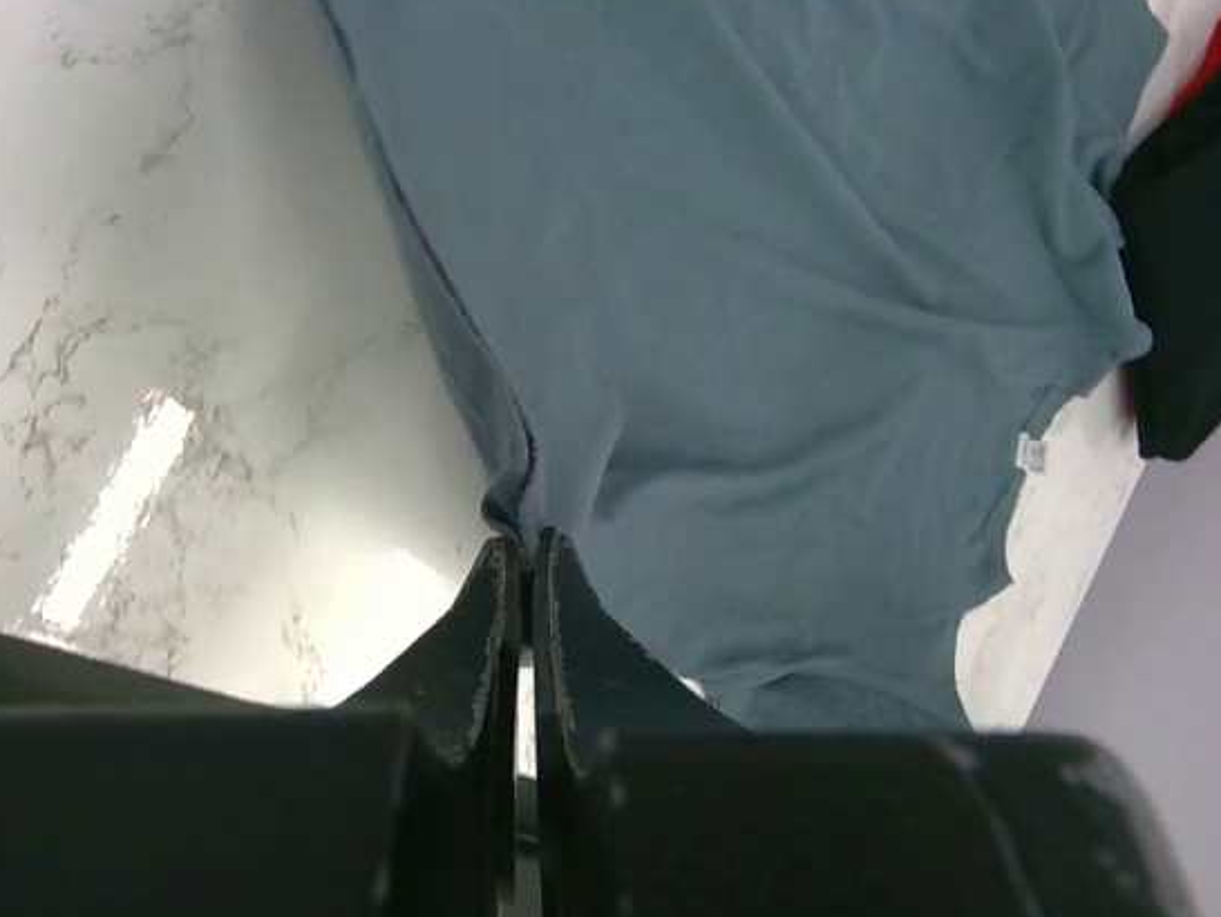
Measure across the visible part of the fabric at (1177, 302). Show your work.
True size ≈ 26.9 cm
Opposite edges: (1177, 112), (1177, 459)
Size in pixels = 459 − 112 = 347 px
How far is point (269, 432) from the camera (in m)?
0.29
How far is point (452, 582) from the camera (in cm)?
34.9
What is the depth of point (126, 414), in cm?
26.0
